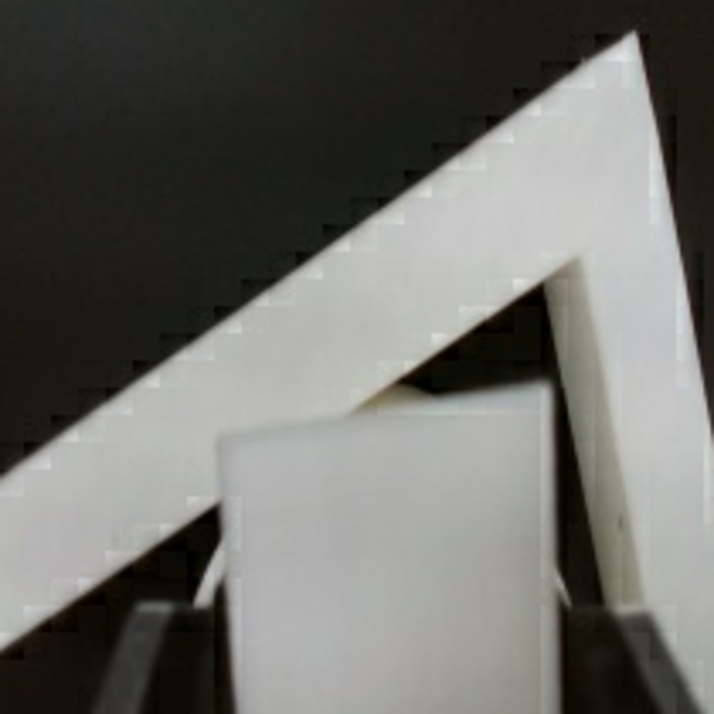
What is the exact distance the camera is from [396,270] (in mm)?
116

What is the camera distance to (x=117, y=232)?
0.14 m

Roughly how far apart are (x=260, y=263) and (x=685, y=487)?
0.11m

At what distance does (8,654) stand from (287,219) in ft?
0.35

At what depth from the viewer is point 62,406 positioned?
149mm

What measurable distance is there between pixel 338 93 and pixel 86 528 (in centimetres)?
8.5

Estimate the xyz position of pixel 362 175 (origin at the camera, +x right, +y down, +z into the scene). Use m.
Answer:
(0.001, -0.028, 0.144)

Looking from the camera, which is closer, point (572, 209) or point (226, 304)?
point (572, 209)

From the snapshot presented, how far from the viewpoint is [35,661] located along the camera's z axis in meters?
0.15

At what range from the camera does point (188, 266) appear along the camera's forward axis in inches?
5.75

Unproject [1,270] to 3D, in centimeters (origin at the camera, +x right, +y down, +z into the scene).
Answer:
(-9.6, -1.3, 14.5)

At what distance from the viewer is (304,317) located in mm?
116

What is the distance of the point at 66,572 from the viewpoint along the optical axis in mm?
121

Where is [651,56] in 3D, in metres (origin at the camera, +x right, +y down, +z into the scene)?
(0.077, -0.044, 0.141)

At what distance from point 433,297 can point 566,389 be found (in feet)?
0.17

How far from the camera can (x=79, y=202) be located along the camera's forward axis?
14.4 centimetres

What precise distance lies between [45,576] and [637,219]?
0.450 ft

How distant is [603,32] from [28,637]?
0.18m

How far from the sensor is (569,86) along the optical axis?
4.49 inches

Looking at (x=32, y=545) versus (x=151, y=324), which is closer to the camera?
(x=32, y=545)

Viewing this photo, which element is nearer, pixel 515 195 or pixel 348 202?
pixel 515 195
